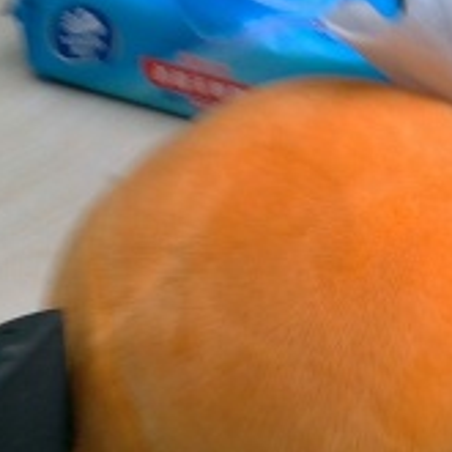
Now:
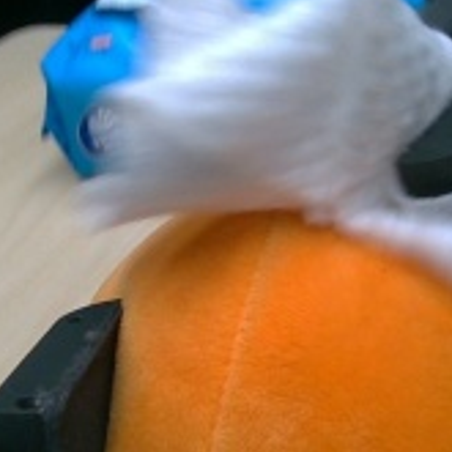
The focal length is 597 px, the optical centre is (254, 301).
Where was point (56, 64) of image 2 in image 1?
out of view
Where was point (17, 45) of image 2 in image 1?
out of view
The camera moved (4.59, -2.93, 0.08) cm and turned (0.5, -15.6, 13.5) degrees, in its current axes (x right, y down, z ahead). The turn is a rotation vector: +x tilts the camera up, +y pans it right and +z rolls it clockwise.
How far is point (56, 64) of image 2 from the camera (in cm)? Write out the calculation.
Same point in image 1: out of view, so can't triangulate
Depth by eye ≈ 30.4 cm
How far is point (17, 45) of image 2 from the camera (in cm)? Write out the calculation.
Same point in image 1: out of view, so can't triangulate
Depth by eye ≈ 54.6 cm
